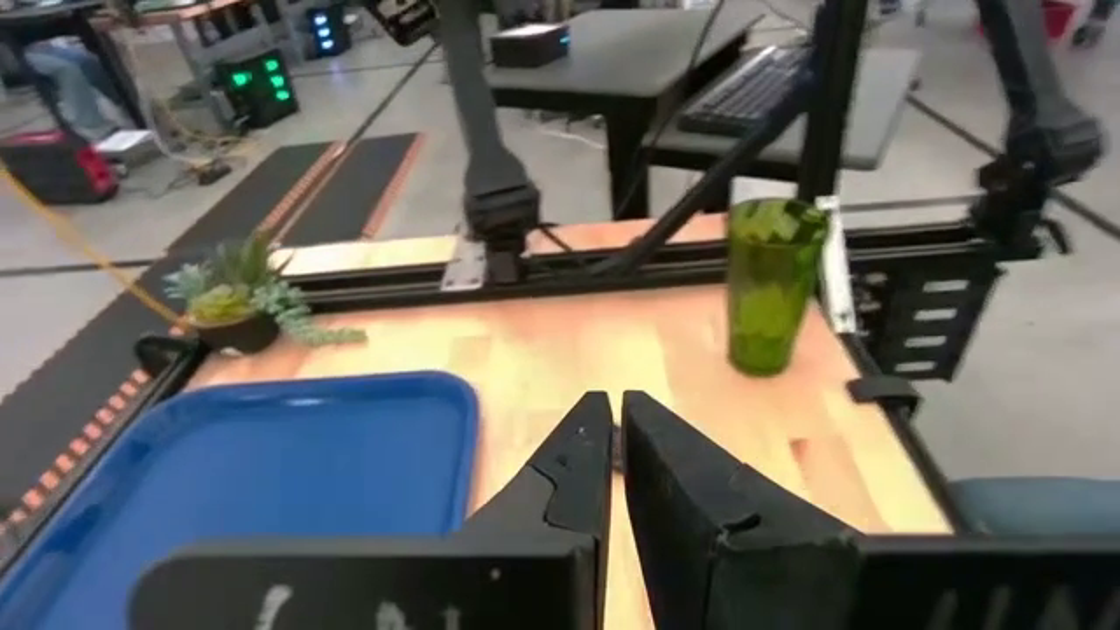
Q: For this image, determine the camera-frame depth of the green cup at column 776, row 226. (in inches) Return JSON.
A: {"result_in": 20.0}
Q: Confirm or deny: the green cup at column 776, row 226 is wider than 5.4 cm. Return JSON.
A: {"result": true}
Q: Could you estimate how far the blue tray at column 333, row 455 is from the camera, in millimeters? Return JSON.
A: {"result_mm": 528}
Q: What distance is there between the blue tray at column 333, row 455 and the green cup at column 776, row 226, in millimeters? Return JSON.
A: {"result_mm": 458}
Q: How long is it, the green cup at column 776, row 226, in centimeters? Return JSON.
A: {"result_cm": 16.6}
